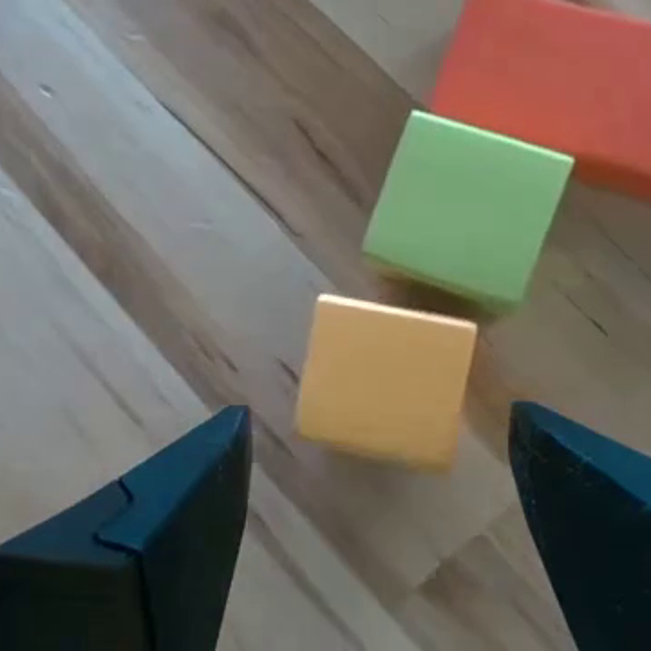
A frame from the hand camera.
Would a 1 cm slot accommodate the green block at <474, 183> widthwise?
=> No.
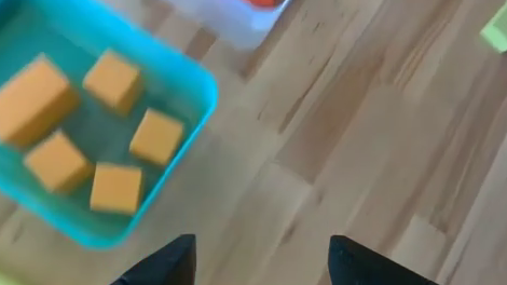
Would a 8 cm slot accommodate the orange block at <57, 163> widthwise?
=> Yes.
